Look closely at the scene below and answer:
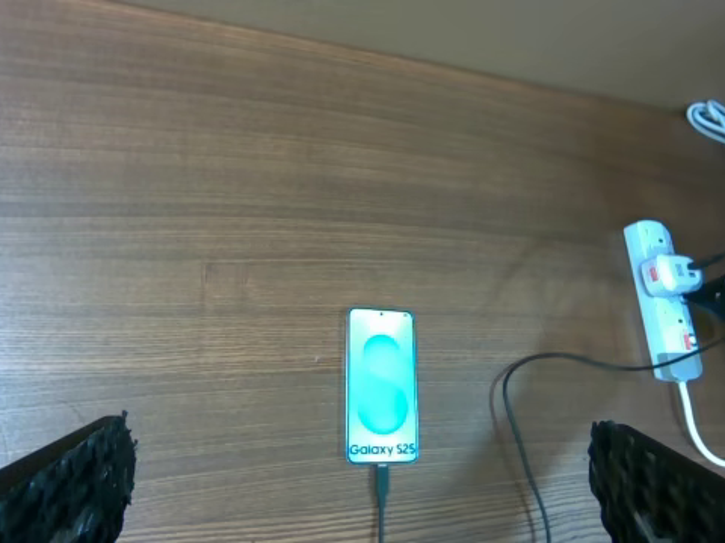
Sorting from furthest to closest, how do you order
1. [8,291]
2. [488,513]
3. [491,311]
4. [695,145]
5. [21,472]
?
1. [695,145]
2. [491,311]
3. [488,513]
4. [8,291]
5. [21,472]

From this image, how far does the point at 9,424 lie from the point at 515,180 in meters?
0.573

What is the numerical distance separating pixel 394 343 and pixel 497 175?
26.4 cm

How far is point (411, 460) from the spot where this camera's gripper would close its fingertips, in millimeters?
398

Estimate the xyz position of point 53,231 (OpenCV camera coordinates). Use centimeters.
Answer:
(-26.8, -3.5, 42.7)

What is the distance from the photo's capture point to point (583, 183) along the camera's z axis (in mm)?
657

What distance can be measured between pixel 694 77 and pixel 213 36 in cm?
67.1

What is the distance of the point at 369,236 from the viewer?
1.723 ft

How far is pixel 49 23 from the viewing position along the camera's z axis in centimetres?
48.4

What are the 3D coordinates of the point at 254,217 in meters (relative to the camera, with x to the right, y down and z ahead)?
(-0.107, -0.053, 0.490)

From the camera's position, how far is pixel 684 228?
2.284 feet

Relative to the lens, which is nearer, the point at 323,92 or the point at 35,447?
the point at 35,447

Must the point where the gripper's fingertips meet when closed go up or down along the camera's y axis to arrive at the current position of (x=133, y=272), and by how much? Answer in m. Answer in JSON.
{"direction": "up", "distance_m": 0.033}

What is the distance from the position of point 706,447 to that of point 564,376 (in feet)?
0.708

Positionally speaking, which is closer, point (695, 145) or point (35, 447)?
point (35, 447)

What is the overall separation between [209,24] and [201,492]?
47.8 centimetres

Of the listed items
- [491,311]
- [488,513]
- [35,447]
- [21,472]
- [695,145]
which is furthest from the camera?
[695,145]

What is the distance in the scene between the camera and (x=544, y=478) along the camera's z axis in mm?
502

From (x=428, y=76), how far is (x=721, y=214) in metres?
0.505

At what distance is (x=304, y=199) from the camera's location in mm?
514

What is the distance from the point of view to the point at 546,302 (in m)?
0.574

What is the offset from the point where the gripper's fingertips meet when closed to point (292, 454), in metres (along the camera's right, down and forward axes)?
(-0.063, 0.128, 0.337)

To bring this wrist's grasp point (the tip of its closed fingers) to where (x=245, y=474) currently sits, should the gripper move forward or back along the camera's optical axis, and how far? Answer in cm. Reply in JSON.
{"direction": "forward", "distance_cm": 32.1}

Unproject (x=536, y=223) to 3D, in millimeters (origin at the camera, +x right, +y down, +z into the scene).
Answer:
(218, -59, 607)

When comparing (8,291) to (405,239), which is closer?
(8,291)

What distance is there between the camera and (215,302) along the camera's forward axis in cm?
45.2

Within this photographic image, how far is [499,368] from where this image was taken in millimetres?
526
